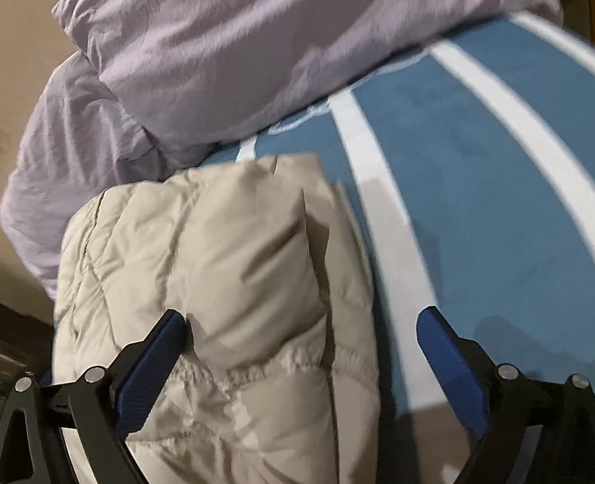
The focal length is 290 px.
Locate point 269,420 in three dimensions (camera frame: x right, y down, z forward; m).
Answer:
(-0.011, 0.069, 0.099)

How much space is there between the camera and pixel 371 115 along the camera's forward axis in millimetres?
248

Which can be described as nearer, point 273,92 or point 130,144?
point 273,92

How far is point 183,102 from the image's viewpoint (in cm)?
29.9

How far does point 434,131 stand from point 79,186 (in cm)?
51.4

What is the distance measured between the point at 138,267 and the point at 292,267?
0.088 metres

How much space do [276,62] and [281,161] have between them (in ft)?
0.540

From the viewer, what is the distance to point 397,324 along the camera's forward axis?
156mm

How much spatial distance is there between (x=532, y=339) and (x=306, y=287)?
0.390 feet

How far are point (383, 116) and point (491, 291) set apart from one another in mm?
178

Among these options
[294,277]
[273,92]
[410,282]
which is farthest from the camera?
[273,92]

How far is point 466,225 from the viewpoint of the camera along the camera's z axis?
15.6cm

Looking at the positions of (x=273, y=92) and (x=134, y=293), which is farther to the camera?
(x=273, y=92)

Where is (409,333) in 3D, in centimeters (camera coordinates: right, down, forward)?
(6.2, 5.1, 14.9)

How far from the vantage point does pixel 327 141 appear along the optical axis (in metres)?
0.265

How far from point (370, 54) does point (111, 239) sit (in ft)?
0.959

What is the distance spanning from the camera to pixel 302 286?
12.3 cm

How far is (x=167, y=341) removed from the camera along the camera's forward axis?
0.097 m

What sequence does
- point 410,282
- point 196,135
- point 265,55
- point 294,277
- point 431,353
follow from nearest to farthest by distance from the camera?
point 431,353 < point 294,277 < point 410,282 < point 265,55 < point 196,135

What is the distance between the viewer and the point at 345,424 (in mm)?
105

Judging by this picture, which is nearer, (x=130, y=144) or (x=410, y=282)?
(x=410, y=282)

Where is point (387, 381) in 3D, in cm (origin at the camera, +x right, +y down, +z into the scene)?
(4.9, 7.7, 14.4)

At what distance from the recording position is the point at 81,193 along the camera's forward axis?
39.9 cm
